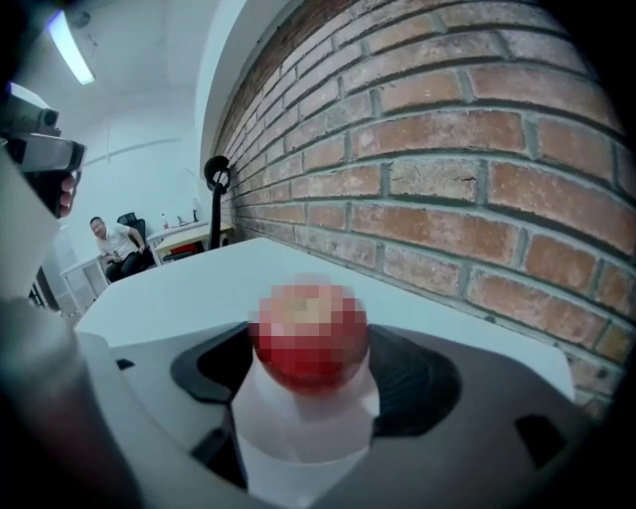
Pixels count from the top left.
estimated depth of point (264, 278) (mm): 273
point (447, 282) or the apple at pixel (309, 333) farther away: point (447, 282)
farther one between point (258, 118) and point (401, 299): point (258, 118)
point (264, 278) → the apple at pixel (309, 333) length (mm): 228
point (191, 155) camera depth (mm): 1480
